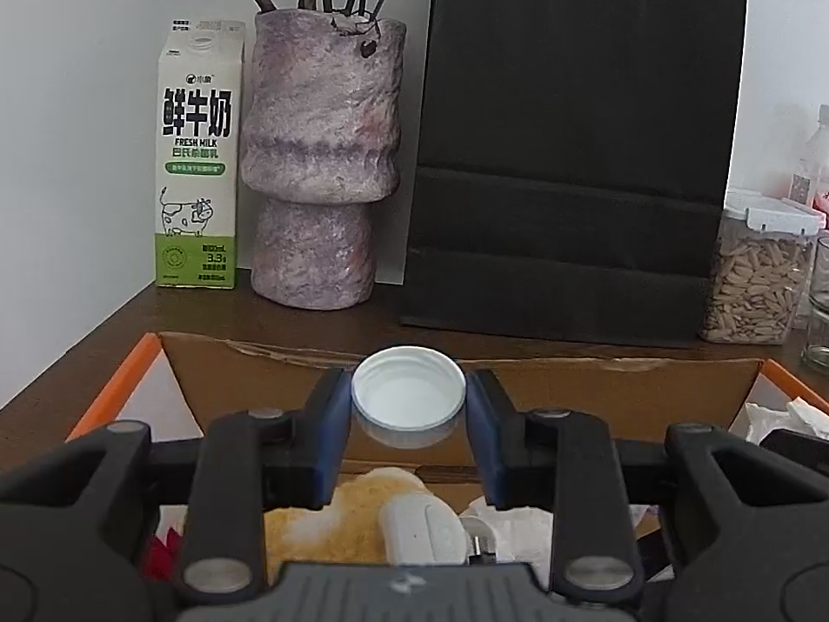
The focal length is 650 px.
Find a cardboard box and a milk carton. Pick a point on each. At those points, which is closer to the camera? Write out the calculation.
Cardboard box: at (177, 383), depth ~ 29.6 cm
Milk carton: at (200, 65), depth ~ 50.8 cm
Depths: 29.6 < 50.8
Closer to the camera: cardboard box
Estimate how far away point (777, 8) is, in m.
0.552
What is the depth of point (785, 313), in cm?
51.7
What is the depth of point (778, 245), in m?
0.500
